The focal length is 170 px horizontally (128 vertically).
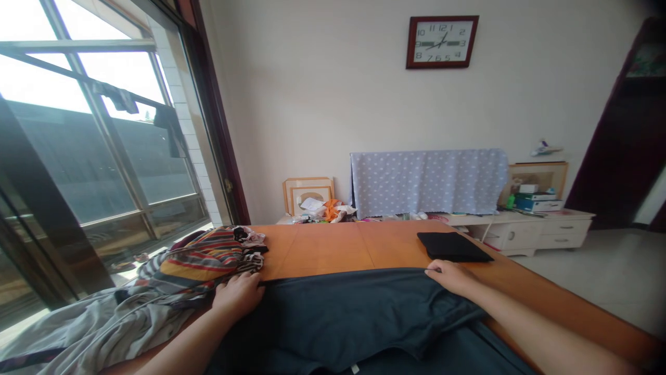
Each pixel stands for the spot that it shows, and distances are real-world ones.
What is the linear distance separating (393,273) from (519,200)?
2058mm

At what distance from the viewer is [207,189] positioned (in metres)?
1.400

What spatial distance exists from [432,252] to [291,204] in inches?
53.33

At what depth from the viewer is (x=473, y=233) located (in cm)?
176.9

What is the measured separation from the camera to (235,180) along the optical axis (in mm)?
1363

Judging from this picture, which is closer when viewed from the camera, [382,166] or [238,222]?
[382,166]

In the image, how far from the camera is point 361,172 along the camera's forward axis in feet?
4.423

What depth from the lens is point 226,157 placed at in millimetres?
1273

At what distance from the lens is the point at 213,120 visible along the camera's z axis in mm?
1164

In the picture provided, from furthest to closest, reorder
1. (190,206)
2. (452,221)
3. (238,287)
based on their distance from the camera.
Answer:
(190,206) → (452,221) → (238,287)

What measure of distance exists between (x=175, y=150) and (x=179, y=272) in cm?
250.7

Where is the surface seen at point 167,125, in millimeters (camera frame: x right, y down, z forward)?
(-1943, -1033, 1936)

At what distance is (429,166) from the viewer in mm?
1384

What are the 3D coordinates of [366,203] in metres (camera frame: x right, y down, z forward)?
(0.280, 0.130, 1.438)

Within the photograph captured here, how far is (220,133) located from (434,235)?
1557 millimetres

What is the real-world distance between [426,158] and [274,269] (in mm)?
1436

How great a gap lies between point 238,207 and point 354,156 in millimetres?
1148

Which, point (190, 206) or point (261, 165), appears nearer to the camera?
point (261, 165)

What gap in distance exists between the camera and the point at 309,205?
156.7 cm

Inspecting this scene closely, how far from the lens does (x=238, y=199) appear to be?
4.666ft

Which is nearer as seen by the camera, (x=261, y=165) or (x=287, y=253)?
(x=287, y=253)

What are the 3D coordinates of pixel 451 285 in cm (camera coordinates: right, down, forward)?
(26.3, 27.8, 37.3)

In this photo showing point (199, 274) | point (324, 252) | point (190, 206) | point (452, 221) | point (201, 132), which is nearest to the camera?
point (199, 274)
